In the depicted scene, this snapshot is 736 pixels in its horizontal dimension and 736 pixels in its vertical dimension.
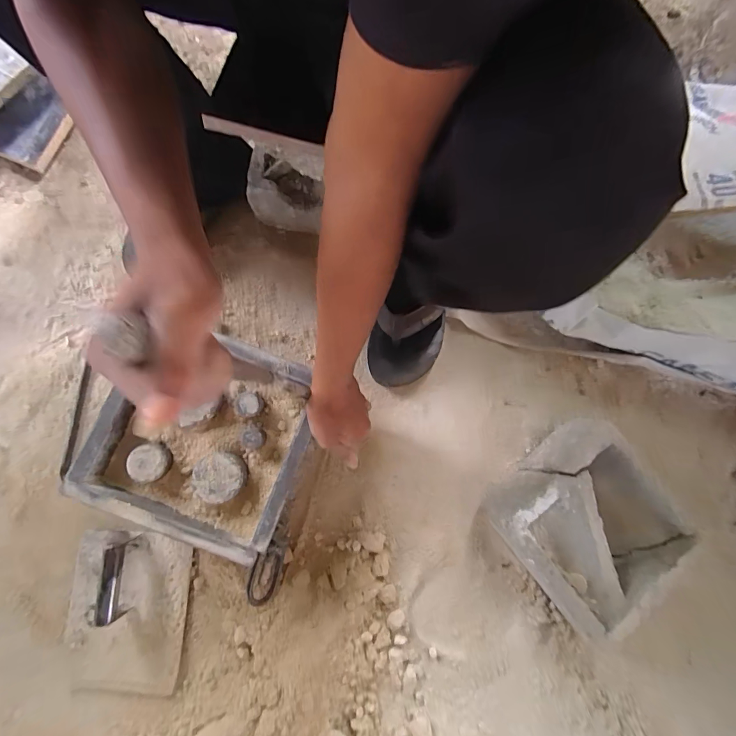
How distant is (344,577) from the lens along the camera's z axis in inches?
20.26

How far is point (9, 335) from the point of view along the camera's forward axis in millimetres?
590

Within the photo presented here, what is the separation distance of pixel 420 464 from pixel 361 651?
0.259m

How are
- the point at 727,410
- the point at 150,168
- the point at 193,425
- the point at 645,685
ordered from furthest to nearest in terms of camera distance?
the point at 727,410
the point at 645,685
the point at 193,425
the point at 150,168

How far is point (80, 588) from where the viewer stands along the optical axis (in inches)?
20.65

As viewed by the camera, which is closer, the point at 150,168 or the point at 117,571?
the point at 150,168

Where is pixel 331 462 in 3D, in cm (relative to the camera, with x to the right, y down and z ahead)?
(-5.5, 14.3, 56.7)

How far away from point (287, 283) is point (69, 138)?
0.455 meters

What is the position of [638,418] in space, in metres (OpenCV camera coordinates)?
(0.419, 0.078, 0.579)

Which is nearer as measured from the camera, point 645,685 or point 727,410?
point 645,685

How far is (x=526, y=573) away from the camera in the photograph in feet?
1.727

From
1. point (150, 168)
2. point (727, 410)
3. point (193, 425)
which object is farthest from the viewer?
point (727, 410)

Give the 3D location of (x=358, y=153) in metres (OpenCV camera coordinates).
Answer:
(-0.005, -0.120, 0.209)

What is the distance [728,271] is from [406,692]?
0.739 m

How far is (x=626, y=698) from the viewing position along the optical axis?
0.520 meters

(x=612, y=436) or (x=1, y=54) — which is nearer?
(x=612, y=436)

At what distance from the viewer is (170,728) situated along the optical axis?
1.616 ft

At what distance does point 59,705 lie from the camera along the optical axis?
1.662ft

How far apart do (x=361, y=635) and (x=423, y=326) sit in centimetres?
43.8

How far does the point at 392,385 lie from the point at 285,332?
0.628 feet

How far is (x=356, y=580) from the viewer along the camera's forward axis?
519 millimetres

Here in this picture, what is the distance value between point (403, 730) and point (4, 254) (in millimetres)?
929

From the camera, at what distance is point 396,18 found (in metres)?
0.155
